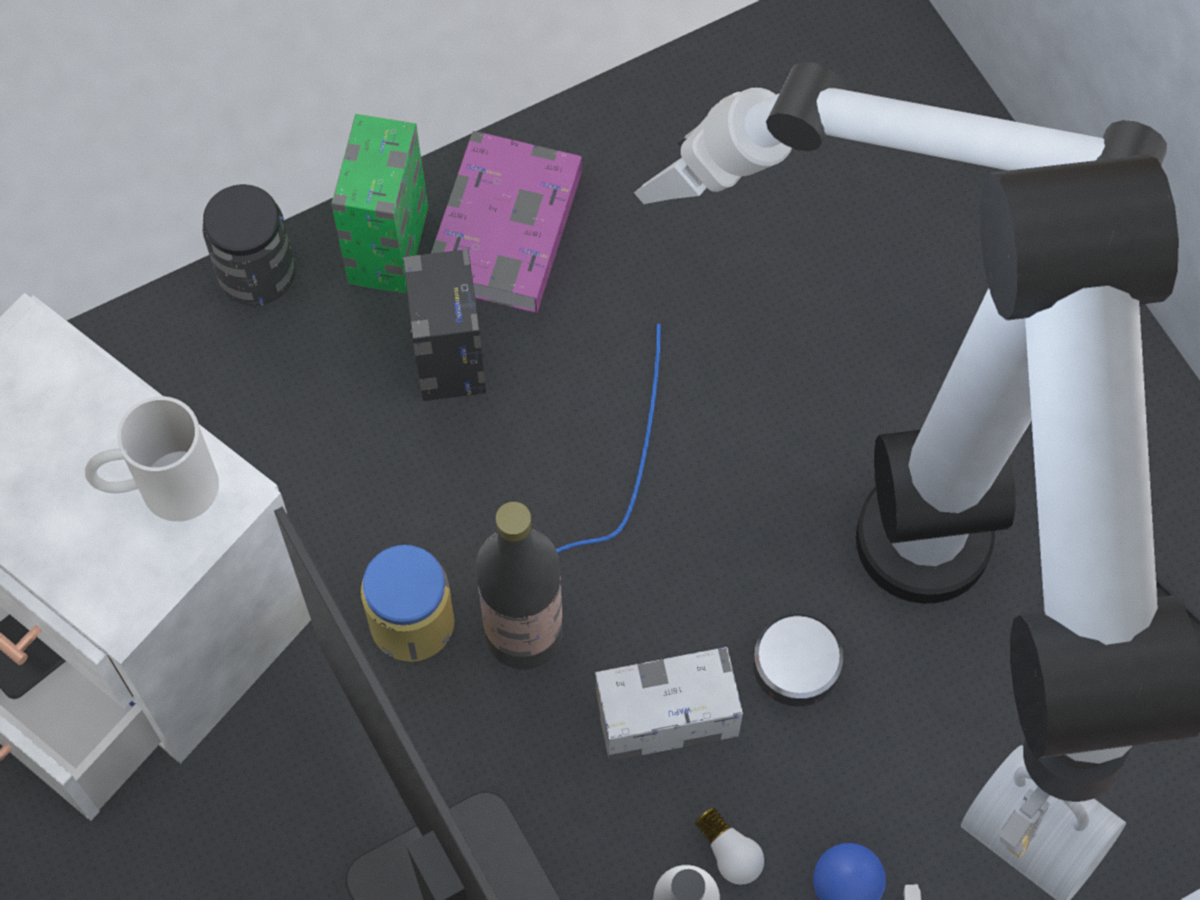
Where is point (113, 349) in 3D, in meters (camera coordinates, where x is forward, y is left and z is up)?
(2.411, 0.501, 0.104)

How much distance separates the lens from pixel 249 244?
2.32 metres

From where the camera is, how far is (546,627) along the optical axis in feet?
7.17

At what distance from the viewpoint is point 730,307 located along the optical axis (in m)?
2.43

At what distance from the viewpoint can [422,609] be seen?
2.17m

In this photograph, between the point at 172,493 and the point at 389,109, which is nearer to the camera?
the point at 172,493

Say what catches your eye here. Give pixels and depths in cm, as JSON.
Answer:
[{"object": "box", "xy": [380, 201], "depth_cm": 228.5}]

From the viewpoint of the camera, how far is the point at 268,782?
222.8cm

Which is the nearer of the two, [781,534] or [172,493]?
[172,493]

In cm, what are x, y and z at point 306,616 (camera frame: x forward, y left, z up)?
(227.6, 28.6, -16.2)

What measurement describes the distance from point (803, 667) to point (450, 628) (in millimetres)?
342

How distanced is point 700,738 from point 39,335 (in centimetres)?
71.8

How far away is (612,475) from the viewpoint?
7.723 ft

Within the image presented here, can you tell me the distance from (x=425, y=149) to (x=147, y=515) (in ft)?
5.08

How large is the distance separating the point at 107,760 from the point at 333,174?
1.48m

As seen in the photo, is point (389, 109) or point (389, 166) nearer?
point (389, 166)

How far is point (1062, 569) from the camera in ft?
5.32

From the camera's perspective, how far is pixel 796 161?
8.199 feet
